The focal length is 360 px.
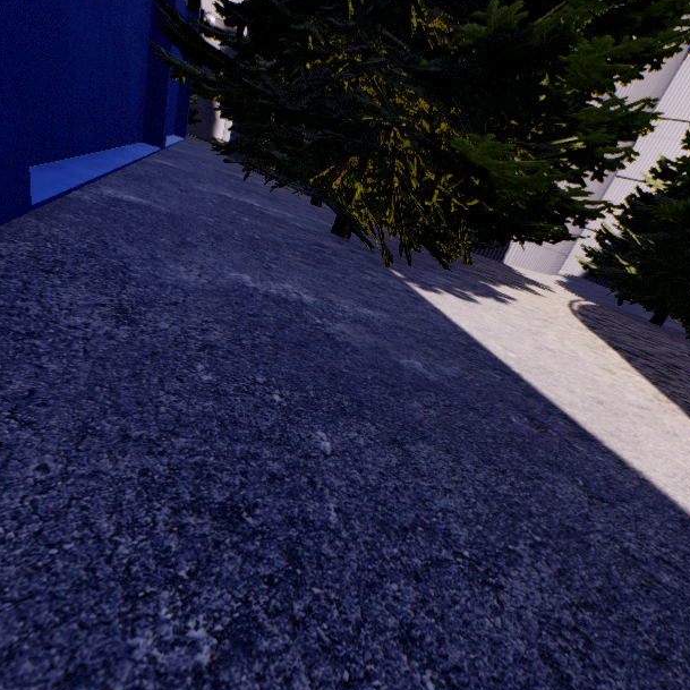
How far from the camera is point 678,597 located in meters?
1.46

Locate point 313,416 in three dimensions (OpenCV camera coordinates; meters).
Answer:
(-0.15, 0.35, 1.74)

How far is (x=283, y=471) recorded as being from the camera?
1.38 m

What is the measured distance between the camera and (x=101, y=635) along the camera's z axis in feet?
2.61

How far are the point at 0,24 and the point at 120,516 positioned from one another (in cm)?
305

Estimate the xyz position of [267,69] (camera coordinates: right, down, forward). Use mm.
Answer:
(-1355, -4822, 6415)

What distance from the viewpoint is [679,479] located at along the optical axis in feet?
7.87

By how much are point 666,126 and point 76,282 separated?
28.7m

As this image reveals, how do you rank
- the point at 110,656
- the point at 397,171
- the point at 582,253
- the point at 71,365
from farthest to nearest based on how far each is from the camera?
the point at 582,253 → the point at 397,171 → the point at 71,365 → the point at 110,656

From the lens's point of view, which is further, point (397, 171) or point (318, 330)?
point (397, 171)

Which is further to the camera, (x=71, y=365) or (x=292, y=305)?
(x=292, y=305)

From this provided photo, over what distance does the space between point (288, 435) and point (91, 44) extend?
22.6 ft

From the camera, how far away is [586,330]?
21.0ft

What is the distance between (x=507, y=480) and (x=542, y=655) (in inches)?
30.8

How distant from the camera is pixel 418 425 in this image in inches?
77.6

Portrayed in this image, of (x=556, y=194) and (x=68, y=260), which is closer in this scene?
(x=68, y=260)

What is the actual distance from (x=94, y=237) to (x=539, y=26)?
4410 millimetres

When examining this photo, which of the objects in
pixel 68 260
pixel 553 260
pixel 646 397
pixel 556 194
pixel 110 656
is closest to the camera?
pixel 110 656

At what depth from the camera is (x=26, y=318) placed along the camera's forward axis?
1696mm

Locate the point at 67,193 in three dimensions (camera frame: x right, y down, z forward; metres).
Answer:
(-2.80, -1.53, 3.66)

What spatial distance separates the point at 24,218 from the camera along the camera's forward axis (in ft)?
9.07

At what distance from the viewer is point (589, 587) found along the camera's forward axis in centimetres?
136

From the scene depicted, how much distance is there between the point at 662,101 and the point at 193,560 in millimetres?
29723
